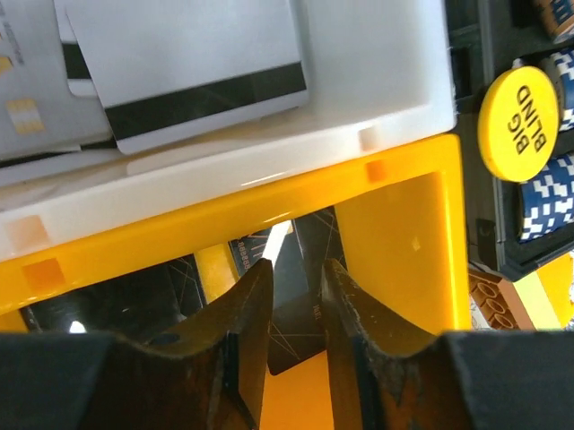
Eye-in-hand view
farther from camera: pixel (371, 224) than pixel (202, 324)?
yes
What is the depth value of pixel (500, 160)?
16.5 cm
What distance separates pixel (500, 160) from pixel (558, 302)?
14.4 cm
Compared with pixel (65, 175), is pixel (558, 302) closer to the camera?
no
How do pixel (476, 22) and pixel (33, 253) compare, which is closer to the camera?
pixel (33, 253)
